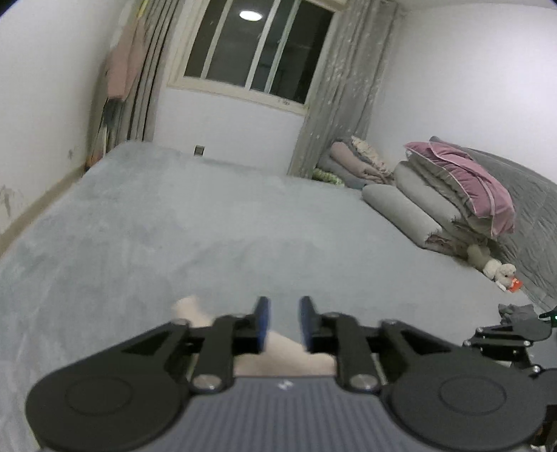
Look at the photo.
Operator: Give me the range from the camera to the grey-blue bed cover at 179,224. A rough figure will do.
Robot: Roughly 62 cm.
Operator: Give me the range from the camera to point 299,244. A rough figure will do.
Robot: Roughly 72 cm.
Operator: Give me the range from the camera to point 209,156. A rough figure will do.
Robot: Roughly 247 cm.
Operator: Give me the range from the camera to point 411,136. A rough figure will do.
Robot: Roughly 217 cm.
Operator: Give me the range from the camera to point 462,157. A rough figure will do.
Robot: Roughly 111 cm.
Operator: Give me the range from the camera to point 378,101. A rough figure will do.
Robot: Roughly 259 cm.
